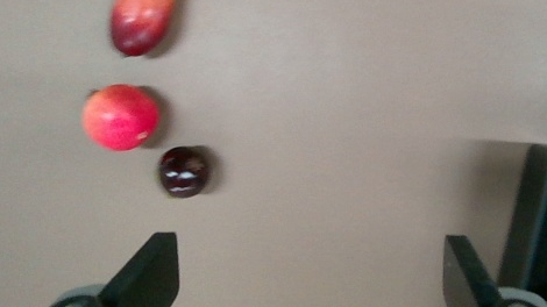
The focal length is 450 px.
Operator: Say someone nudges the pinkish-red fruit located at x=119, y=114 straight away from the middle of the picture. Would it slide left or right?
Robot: Left.
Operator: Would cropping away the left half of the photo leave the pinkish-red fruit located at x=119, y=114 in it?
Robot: No.
